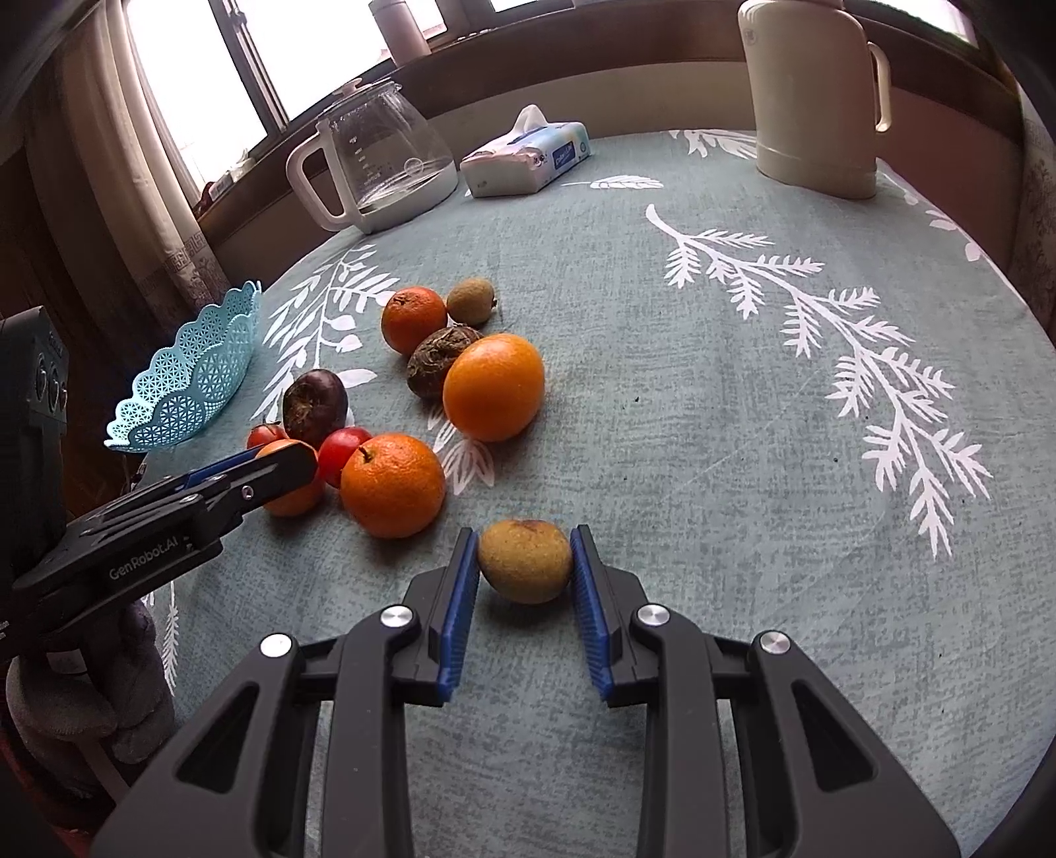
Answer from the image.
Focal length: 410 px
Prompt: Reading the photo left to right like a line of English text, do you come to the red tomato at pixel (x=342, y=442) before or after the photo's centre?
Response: before

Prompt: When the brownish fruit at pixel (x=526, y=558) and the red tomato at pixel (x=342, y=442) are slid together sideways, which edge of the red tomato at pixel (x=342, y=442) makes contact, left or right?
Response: right

